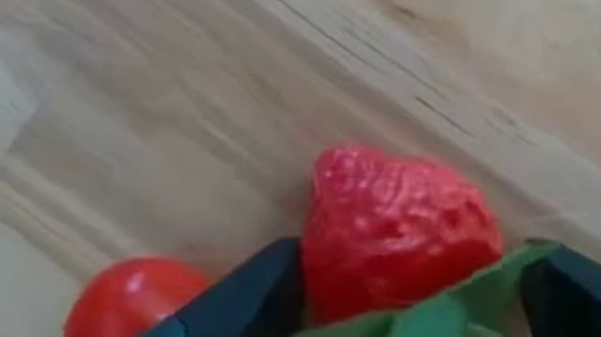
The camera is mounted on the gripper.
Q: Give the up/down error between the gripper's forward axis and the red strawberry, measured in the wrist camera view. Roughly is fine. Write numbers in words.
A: Up by one centimetre
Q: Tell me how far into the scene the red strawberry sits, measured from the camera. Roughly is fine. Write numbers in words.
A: Ten centimetres
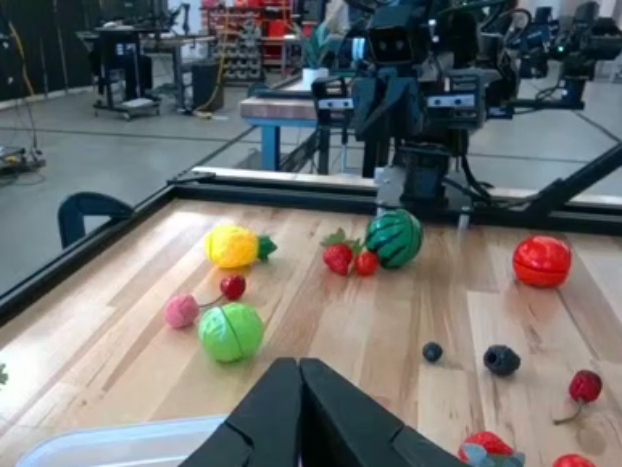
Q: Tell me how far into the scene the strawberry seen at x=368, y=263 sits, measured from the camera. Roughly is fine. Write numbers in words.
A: Fifty-four centimetres
